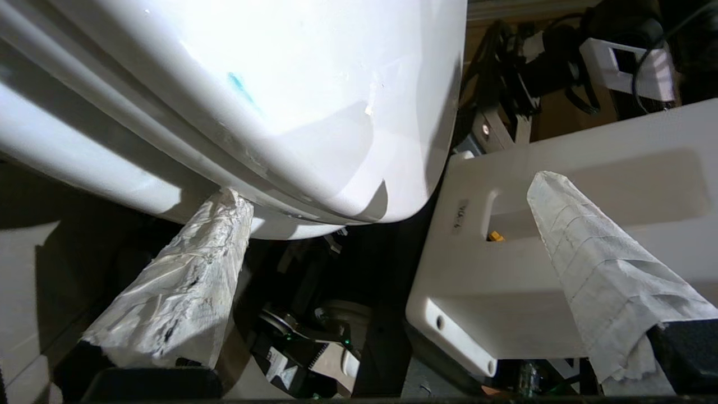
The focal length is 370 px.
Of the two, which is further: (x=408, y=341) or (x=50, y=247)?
(x=50, y=247)

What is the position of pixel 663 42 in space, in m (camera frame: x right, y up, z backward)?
(0.343, 0.183, -0.411)

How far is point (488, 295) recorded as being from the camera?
0.267 m

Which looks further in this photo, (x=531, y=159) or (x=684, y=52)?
(x=684, y=52)

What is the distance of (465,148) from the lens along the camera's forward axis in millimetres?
419

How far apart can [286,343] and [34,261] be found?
338 mm

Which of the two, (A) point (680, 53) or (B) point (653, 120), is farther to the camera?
(A) point (680, 53)

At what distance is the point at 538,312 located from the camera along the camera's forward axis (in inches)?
10.50

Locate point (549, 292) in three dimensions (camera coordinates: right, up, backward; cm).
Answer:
(12.7, -5.8, -24.3)

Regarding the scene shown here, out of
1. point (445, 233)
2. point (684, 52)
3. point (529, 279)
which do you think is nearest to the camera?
point (529, 279)

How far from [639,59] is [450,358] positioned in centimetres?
39.9

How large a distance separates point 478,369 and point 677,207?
0.206 meters

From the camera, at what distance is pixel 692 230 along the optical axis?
0.217 meters

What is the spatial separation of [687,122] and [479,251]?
0.170 m

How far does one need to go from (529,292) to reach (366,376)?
139 millimetres

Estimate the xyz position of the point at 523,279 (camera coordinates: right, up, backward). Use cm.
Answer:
(11.4, -5.2, -25.5)

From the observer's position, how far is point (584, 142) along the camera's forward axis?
301mm

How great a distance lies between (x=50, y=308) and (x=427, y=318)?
0.472 metres

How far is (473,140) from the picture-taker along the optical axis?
16.61 inches

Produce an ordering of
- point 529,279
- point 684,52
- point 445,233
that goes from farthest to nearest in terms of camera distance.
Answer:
point 684,52, point 445,233, point 529,279

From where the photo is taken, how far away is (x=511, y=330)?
299 mm

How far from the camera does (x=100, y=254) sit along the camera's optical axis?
0.500 m

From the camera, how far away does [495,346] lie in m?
0.329
